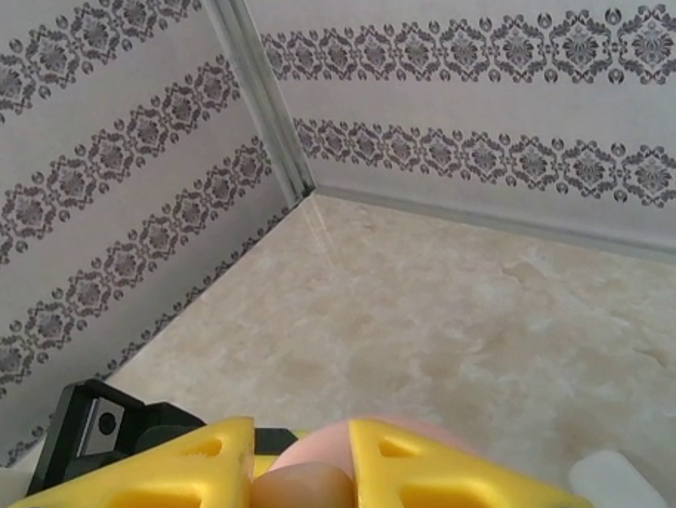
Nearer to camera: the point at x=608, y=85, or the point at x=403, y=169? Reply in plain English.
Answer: the point at x=608, y=85
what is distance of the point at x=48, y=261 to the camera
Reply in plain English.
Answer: I'd say 681 millimetres.
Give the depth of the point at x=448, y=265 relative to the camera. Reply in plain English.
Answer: The point at x=448, y=265 sits about 674 millimetres away.
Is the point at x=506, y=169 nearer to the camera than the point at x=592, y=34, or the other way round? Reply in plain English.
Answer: That's the point at x=592, y=34.
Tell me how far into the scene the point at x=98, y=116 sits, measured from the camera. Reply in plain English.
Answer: It's 688 millimetres away.
